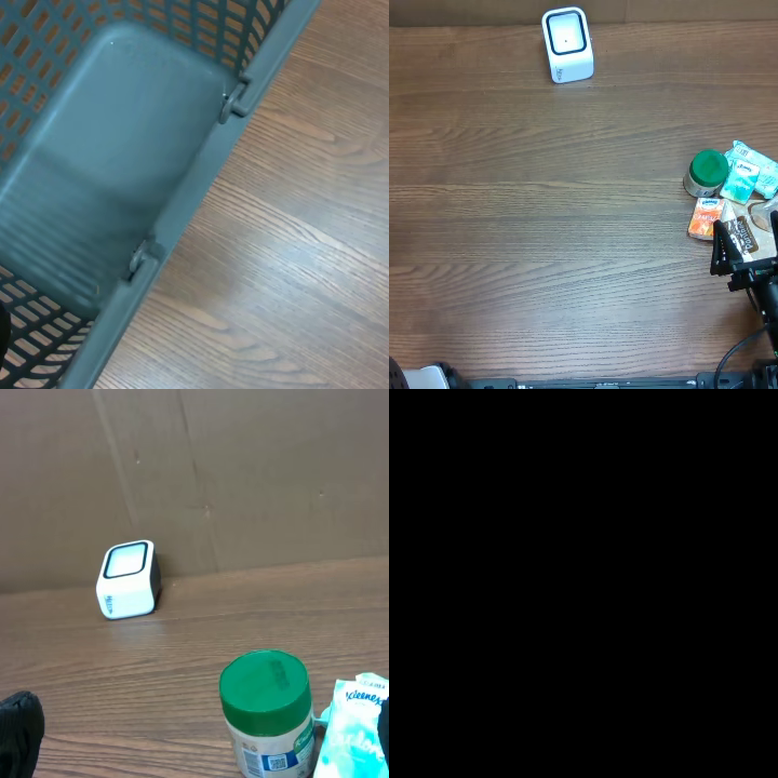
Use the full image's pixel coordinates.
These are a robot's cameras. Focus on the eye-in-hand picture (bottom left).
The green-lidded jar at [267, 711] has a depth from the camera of 224 mm.
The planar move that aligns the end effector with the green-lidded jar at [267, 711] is 34 mm right and 97 mm down.
